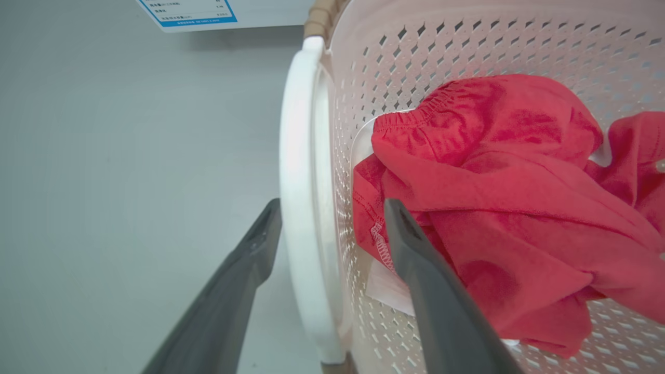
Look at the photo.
[INFO] pixel (x=460, y=123) or the blue-edged label at (x=187, y=13) in front: pixel (x=460, y=123)
[INFO] depth reading for pixel (x=135, y=228): 238 millimeters
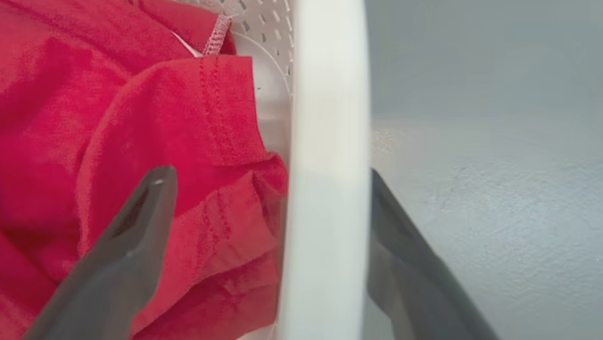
[INFO] depth reading for pixel (x=542, y=65): 206 millimeters
